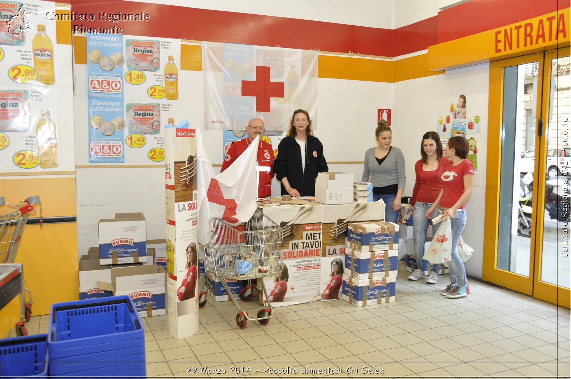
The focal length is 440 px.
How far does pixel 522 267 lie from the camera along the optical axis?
4137 mm

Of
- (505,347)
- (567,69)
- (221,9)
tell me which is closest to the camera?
(505,347)

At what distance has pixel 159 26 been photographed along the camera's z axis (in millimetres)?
4539

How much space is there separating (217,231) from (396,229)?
154 centimetres

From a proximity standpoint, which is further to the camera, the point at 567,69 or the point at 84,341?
the point at 567,69

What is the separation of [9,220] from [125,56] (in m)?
2.17

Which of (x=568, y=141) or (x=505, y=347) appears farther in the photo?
(x=568, y=141)

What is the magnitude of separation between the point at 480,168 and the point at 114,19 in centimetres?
396

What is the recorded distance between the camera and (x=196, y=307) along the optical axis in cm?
320

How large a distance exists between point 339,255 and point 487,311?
1.29 metres

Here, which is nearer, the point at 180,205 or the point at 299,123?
the point at 180,205

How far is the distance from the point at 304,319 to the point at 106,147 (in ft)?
8.52

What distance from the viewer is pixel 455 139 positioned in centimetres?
405

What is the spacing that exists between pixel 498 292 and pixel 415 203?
112cm

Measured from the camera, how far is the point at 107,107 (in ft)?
14.4

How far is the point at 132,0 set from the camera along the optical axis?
4.42m

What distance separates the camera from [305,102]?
5.30 m

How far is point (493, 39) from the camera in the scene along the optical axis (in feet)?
13.5

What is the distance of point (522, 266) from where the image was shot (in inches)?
163

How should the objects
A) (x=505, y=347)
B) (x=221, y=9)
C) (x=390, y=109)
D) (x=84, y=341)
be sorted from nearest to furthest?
(x=84, y=341) < (x=505, y=347) < (x=221, y=9) < (x=390, y=109)

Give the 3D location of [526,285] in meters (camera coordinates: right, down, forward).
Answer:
(2.20, 0.88, 4.06)

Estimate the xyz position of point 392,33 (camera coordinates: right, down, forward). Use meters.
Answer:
(1.38, -2.02, 5.74)

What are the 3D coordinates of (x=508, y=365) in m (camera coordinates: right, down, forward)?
(1.36, 1.08, 2.72)
